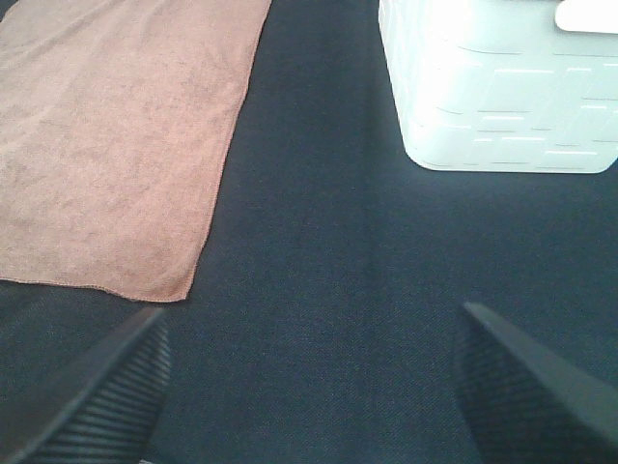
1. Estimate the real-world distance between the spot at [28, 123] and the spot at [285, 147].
approx. 0.261 m
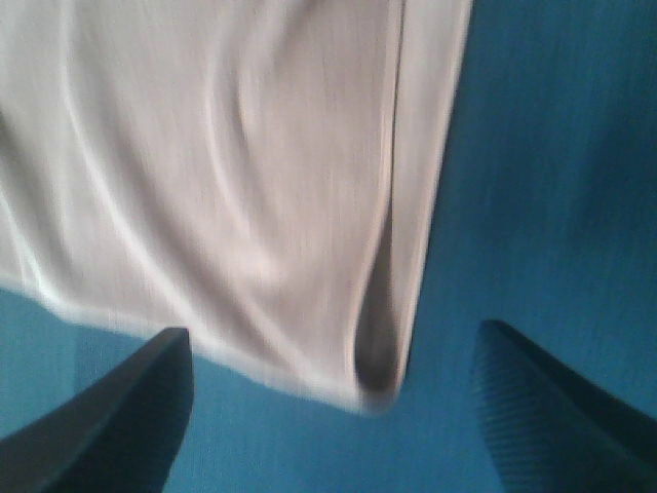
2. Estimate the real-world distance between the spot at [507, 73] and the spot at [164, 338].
approx. 0.142 m
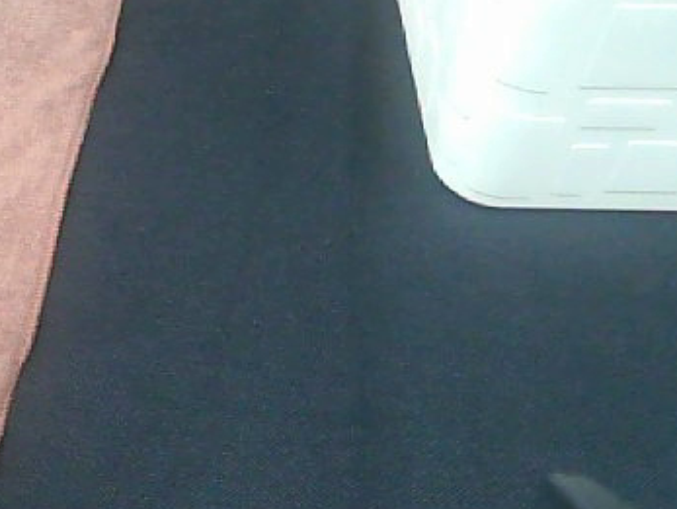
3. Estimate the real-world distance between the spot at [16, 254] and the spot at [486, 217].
approx. 0.227 m
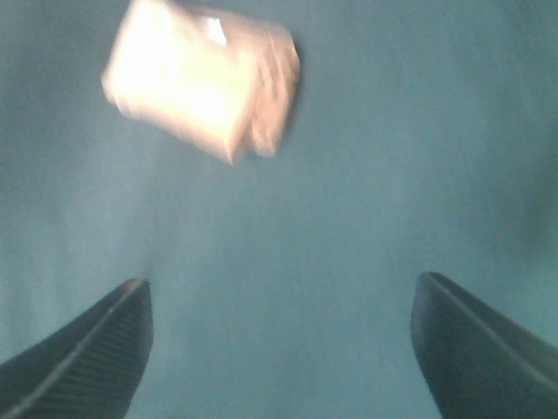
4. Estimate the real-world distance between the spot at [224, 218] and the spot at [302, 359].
approx. 0.148 m
